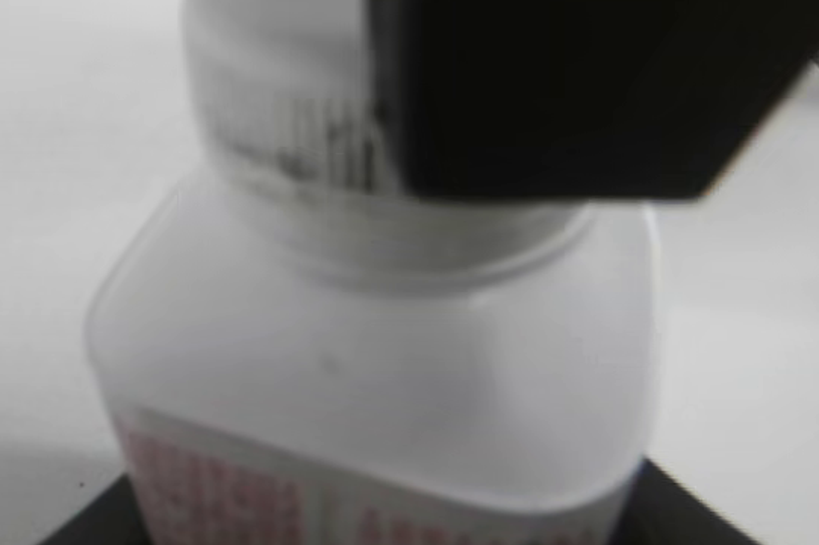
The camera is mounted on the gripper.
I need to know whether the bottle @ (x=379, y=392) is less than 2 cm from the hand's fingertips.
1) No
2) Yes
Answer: 1) No
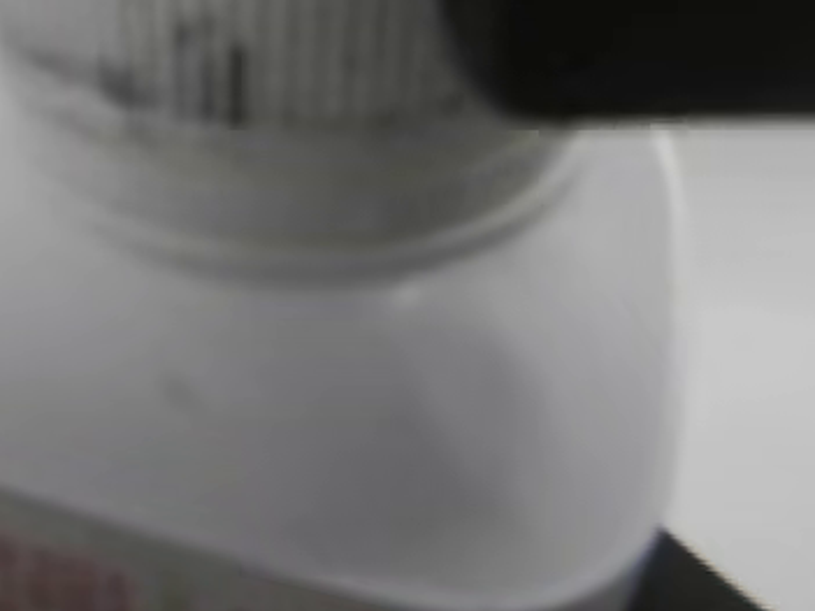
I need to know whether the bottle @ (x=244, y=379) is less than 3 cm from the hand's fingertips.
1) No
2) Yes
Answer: 1) No
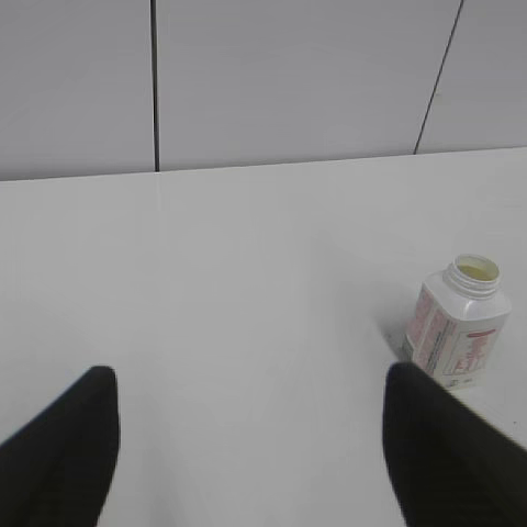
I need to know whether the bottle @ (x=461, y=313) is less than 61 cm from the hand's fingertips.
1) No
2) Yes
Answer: 2) Yes
